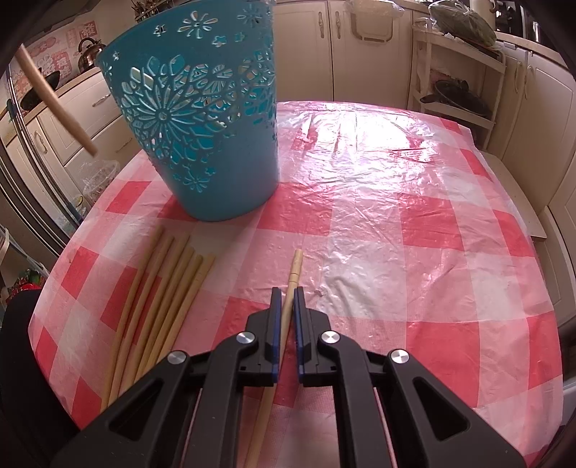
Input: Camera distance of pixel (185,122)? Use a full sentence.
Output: Seen from the camera, pixel (185,122) lies at a depth of 10.2 centimetres.
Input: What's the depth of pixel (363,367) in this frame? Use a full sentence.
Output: Looking through the camera, pixel (363,367) is about 6.1 centimetres away.
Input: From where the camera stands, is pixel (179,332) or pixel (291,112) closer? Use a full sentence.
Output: Of pixel (179,332) and pixel (291,112), the lower depth value goes to pixel (179,332).
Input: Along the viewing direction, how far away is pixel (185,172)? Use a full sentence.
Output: The z-distance from the camera to pixel (185,172) is 13.3 centimetres.
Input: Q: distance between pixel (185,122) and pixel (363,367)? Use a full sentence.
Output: The direct distance between pixel (185,122) and pixel (363,367) works out to 14.2 centimetres.
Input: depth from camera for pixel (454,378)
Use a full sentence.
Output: In camera coordinates, pixel (454,378) has a depth of 8.0 centimetres.
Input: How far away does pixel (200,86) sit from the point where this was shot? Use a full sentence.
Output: In camera coordinates, pixel (200,86) has a depth of 8.7 centimetres.
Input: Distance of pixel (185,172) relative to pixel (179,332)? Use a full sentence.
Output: The segment joining pixel (179,332) and pixel (185,172) has a length of 10.5 centimetres.
